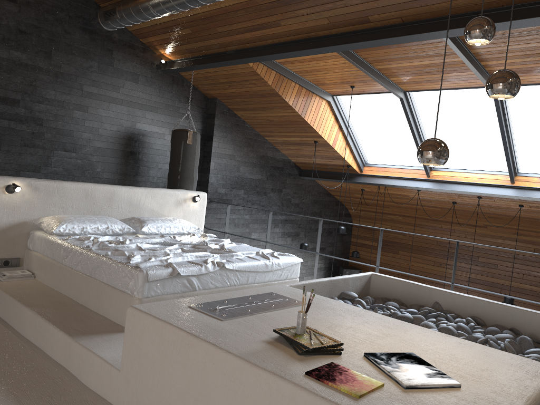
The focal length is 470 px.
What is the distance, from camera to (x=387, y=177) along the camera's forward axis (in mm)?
8375

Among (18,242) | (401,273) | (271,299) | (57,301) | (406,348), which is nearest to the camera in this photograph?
(406,348)

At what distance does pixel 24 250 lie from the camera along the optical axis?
4.50 metres

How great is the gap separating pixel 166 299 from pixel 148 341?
0.97 m

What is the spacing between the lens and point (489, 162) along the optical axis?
7205 mm

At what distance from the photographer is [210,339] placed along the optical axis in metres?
2.15

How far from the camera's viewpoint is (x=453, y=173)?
7623 millimetres

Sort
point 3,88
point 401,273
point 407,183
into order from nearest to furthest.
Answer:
point 3,88
point 407,183
point 401,273

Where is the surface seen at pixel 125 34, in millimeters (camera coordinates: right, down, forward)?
(-2054, -2370, 6636)

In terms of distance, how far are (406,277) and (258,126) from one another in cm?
486

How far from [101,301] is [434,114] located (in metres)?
5.57

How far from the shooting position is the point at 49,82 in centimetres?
592

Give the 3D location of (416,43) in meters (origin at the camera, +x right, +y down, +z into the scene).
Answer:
(1.64, -1.78, 5.25)

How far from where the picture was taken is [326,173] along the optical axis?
9.27 m

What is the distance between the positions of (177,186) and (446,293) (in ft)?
13.3

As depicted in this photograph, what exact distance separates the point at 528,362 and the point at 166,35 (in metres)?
5.79

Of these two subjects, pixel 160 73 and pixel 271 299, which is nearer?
pixel 271 299

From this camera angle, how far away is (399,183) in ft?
26.8

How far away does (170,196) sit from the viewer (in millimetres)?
5687

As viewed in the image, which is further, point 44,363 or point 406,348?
point 44,363

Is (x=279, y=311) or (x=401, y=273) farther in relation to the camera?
(x=401, y=273)

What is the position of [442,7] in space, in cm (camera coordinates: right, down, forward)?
(154, -174, 419)

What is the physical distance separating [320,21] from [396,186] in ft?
13.1
